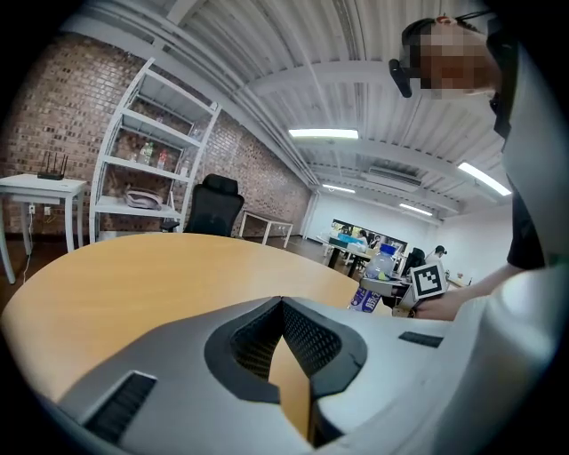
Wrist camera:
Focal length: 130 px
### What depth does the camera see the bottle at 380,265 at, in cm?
27.5 centimetres.

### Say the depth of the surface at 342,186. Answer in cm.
486.5 centimetres.

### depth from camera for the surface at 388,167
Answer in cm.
291.9 centimetres.

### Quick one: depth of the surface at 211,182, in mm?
1122 millimetres.

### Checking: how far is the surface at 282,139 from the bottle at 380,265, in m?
3.221 metres.

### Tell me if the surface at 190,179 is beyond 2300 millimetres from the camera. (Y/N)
N.

